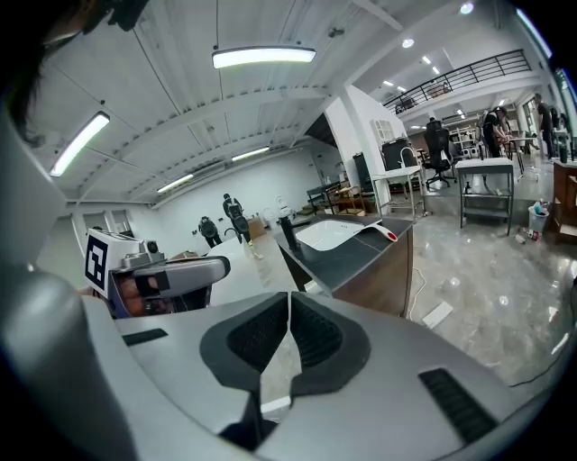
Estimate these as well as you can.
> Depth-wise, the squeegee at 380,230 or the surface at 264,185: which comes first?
The squeegee at 380,230
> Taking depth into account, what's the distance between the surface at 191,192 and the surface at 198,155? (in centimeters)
About 192.7 cm
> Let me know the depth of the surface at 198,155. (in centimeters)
About 309.0 cm
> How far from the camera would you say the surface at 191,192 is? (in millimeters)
About 4435 mm
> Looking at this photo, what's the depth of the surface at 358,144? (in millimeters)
About 2904 mm
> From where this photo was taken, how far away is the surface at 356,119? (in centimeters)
About 199.8 cm
